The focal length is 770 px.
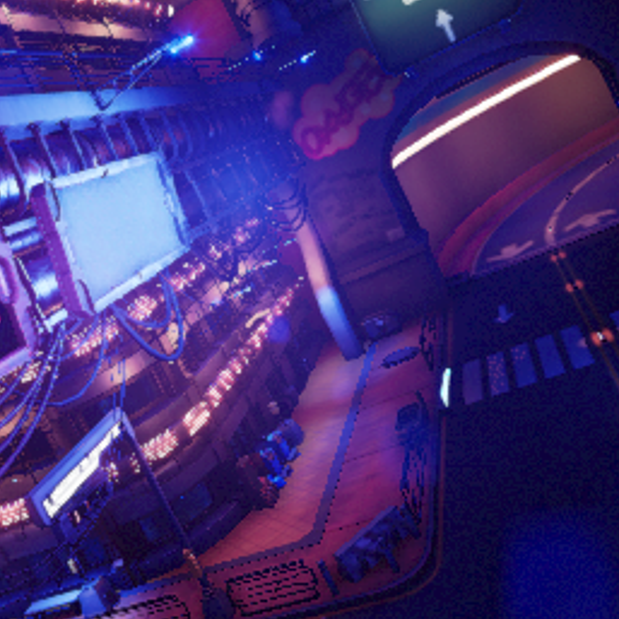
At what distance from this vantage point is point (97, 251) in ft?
57.3

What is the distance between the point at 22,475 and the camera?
86.3ft

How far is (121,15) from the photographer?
3898 centimetres

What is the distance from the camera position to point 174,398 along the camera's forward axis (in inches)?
1145

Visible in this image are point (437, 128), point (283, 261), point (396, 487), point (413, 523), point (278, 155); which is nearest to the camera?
point (413, 523)

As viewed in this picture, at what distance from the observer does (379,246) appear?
150 ft

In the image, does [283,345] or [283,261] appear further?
[283,261]

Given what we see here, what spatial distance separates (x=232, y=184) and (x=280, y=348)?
12.3m

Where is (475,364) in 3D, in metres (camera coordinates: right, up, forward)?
(7.05, -2.31, 35.61)

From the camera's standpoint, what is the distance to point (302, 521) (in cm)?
2795

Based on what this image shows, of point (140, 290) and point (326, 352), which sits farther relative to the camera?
point (326, 352)

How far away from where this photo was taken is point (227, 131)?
3155 centimetres

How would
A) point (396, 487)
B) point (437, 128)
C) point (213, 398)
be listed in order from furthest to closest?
point (437, 128) > point (213, 398) > point (396, 487)

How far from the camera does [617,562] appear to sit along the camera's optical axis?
1975cm

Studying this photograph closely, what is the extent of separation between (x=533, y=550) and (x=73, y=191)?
1488 cm

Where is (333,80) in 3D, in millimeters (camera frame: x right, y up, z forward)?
(1153, 12997, 43285)

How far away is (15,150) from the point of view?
1654 cm

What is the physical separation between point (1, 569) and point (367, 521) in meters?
15.6

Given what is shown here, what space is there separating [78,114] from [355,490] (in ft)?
54.5

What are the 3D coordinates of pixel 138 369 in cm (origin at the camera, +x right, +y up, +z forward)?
(-641, -216, 2795)

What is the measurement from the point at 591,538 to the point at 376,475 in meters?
9.18

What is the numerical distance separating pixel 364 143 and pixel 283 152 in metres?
5.28
